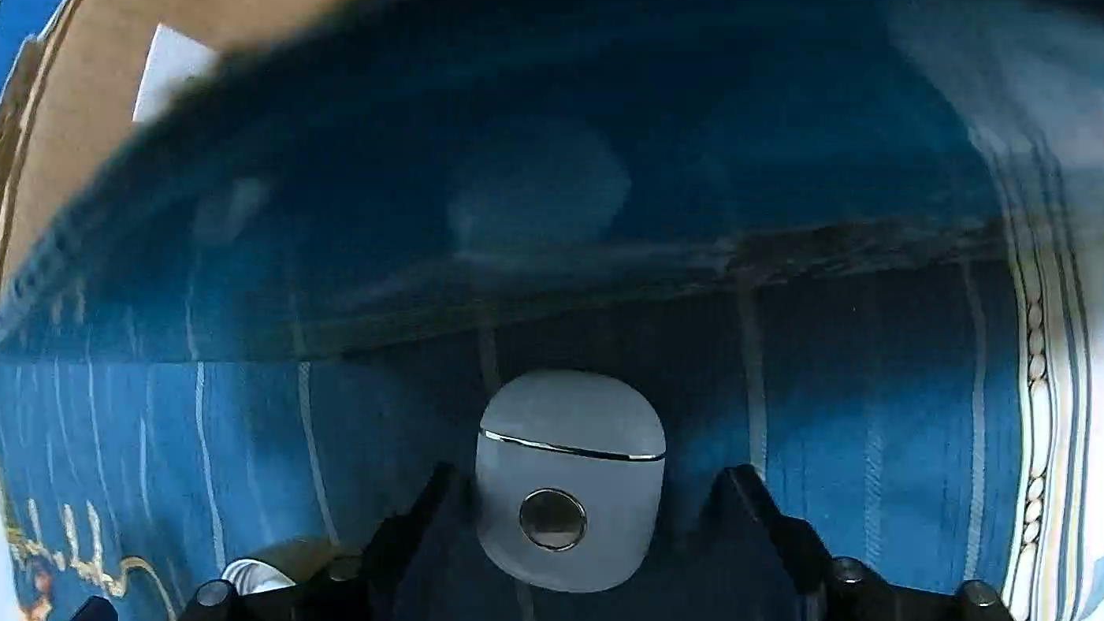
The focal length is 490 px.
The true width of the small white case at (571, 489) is 4.3 centimetres.
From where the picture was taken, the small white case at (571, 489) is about 10.3 centimetres away.
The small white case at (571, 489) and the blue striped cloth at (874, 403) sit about 8.1 centimetres from each other.
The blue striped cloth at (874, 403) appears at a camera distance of 11.3 centimetres.
